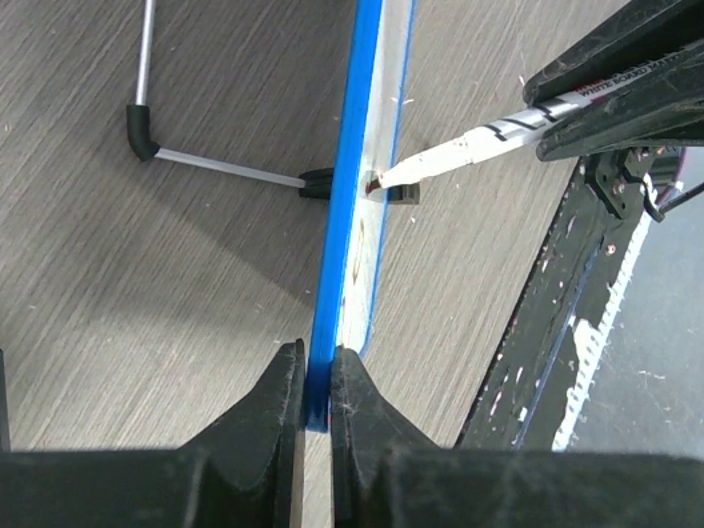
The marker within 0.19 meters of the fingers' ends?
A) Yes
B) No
A) Yes
